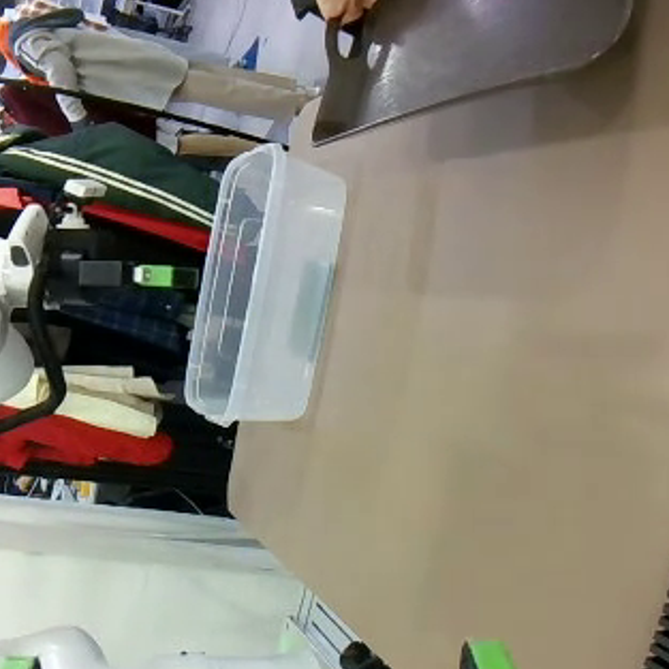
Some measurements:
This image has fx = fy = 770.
Input: what depth is the tray at
A rough figure will do.
Output: 0.49 metres
Input: Could you estimate how far the box is from the camera? A rough figure will do.
Output: 0.82 metres
Input: If you measured the box with a tape, what would you get along its longest side? A rough figure will do.
Output: 0.29 metres
